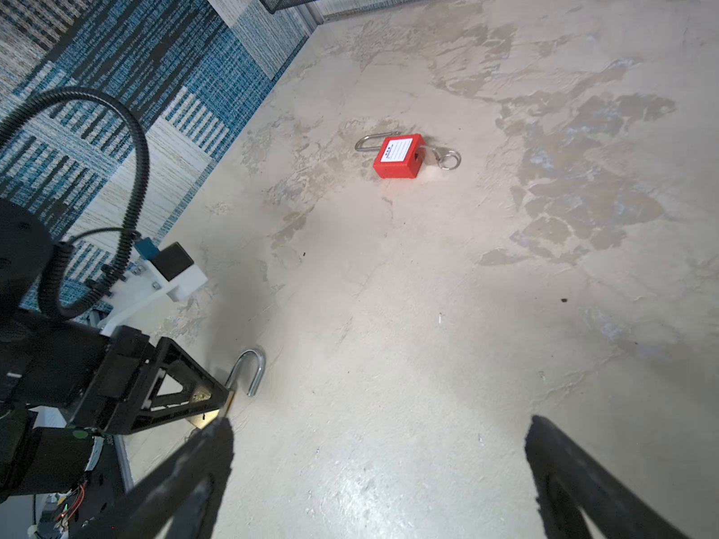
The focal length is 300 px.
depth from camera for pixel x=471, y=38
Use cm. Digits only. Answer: 35.4
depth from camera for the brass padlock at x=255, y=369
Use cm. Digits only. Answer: 32.2
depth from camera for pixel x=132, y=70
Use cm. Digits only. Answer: 54.8
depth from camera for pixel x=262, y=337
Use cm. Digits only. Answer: 33.7
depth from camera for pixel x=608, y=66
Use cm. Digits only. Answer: 24.1
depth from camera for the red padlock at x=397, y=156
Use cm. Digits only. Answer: 30.6
